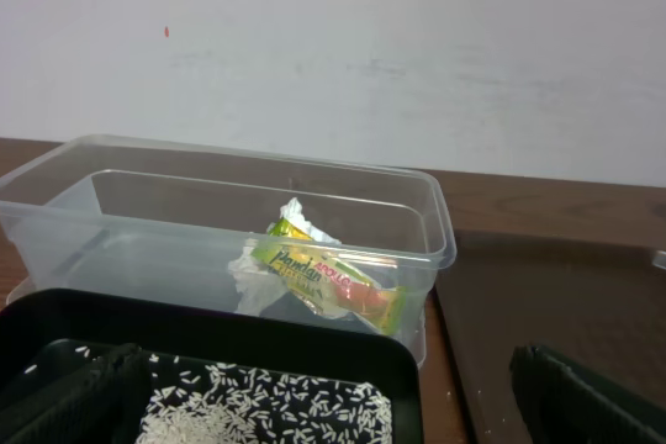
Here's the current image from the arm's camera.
Q: Is the gripper to the left of the black tray at [59, 320] in the image? Return JSON.
A: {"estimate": false}
Q: Teleop check — nudging the hand 3.6 inches forward, would it still be short of the black tray at [59, 320]? Return JSON.
A: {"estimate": true}
